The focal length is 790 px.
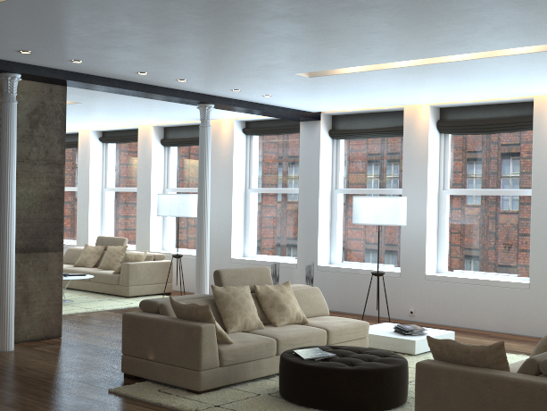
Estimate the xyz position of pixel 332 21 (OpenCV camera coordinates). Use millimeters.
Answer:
(448, -1401, 6078)

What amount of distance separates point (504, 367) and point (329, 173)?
7481 mm

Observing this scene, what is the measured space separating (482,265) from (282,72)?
4.25m

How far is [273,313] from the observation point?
7.83 metres

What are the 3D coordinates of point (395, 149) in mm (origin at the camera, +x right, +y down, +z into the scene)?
(1797, -821, 11749)

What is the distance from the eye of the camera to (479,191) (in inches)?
428

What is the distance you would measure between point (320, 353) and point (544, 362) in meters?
2.05

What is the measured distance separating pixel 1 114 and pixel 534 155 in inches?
253

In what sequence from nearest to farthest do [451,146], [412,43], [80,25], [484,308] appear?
[80,25] < [412,43] < [484,308] < [451,146]

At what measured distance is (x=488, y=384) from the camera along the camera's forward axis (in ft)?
16.0

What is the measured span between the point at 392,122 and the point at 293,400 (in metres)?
6.30

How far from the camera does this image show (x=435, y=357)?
528 centimetres

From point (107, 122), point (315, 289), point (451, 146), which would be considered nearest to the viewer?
point (315, 289)

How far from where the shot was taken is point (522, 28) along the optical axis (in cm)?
621

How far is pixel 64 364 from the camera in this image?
756 centimetres

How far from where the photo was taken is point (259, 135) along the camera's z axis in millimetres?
13329

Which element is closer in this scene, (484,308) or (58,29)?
(58,29)

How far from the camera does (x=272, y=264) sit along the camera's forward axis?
12.7m

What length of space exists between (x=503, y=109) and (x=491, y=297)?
8.13ft

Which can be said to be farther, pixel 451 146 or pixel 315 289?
pixel 451 146

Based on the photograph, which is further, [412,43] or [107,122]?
[107,122]

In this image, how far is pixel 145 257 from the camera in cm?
1340

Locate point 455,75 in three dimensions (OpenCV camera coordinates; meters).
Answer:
(1.92, -1.37, 8.47)
